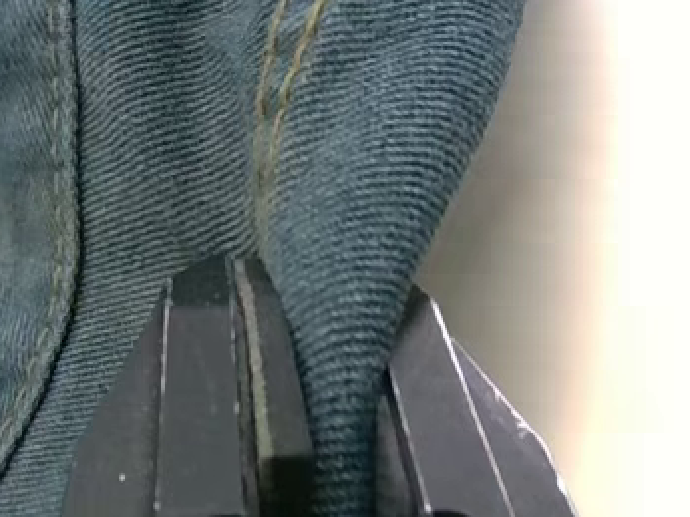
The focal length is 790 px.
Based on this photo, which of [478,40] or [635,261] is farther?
[635,261]

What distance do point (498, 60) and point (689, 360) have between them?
0.147 ft

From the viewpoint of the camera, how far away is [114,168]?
10.0 cm

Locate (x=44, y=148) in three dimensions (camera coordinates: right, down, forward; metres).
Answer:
(-0.042, -0.015, 0.104)

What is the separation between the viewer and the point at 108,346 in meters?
0.10

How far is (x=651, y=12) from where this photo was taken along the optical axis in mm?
126

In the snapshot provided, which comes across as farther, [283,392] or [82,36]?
[82,36]

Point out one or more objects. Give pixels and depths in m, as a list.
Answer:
- denim (337, 394): 0.066 m

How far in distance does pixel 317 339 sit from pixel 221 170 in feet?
0.12

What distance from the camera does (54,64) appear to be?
0.10 m

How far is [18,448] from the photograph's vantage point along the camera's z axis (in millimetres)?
92

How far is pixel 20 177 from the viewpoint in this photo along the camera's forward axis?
0.353 feet

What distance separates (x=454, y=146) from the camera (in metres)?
0.08

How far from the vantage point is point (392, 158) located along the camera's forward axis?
76 millimetres

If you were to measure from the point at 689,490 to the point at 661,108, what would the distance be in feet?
0.18

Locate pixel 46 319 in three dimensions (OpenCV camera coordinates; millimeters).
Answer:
(-40, 8, 99)

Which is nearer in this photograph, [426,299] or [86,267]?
[426,299]

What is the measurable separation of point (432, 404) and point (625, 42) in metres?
0.08
